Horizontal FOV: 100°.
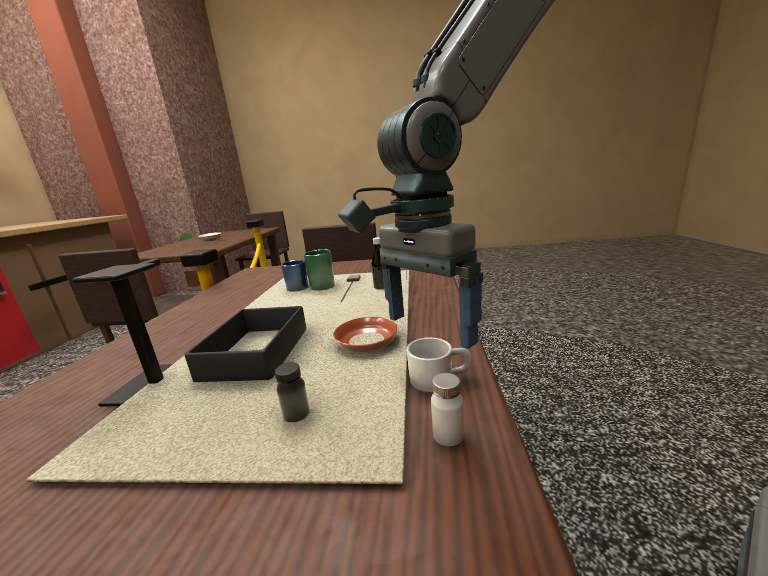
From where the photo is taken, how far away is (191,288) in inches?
157.85

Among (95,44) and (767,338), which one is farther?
(95,44)

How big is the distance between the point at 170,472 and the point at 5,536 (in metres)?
0.17

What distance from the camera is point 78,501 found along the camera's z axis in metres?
0.40

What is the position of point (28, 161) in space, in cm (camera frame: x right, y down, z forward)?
(-397.8, -141.6, 360.6)

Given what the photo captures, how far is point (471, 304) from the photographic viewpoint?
0.34 metres

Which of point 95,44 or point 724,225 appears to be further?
point 724,225

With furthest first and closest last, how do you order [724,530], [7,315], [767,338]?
1. [7,315]
2. [767,338]
3. [724,530]

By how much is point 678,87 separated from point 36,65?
727.3cm

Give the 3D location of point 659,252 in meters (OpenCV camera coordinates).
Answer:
(3.246, -0.418, 3.796)

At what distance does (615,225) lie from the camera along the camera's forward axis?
4585 millimetres

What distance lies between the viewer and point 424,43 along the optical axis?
13.353 ft

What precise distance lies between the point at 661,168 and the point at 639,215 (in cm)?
63.0

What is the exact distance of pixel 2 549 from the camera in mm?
349

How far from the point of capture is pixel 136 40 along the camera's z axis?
317.2 centimetres

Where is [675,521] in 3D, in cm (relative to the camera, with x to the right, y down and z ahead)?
(92.0, 73.7, 101.7)

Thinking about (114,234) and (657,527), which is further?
(114,234)

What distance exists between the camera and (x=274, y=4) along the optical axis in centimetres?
406.6

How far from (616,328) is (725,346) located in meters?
0.52

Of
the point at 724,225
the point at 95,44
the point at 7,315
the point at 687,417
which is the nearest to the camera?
the point at 687,417

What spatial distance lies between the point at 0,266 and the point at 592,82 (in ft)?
20.45

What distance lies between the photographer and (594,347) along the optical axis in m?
2.00

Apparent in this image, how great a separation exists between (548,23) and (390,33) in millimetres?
1917
